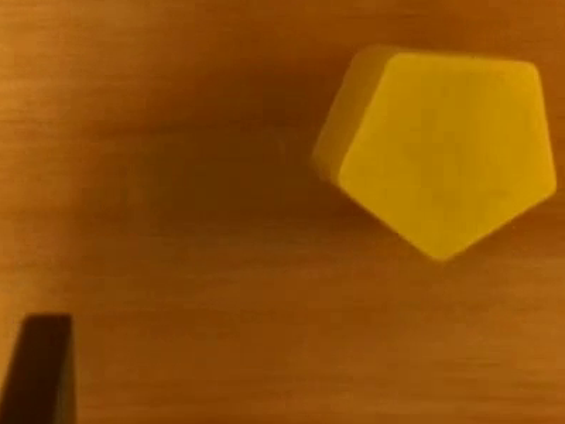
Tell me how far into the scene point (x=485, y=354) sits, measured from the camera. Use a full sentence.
Measured from the camera, point (x=485, y=354) is 0.254m away.

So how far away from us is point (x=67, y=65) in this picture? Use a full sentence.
Along the camera's viewing axis, point (x=67, y=65) is 0.236m out.

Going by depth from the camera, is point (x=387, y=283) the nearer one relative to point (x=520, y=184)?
no

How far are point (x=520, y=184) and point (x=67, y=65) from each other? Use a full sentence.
The 3D distance between point (x=520, y=184) and point (x=67, y=65) comes to 0.103m.

